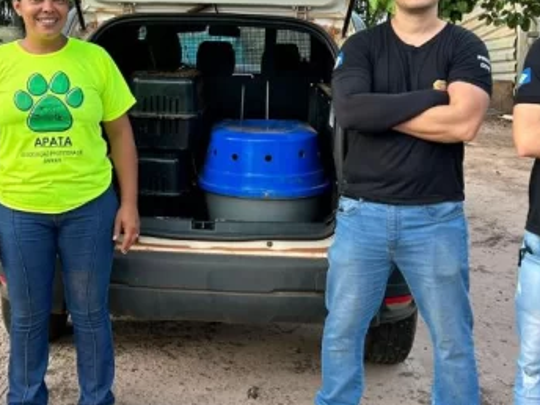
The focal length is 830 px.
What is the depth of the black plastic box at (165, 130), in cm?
393.4
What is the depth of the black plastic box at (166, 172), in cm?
393.2
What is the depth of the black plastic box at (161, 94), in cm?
391.0
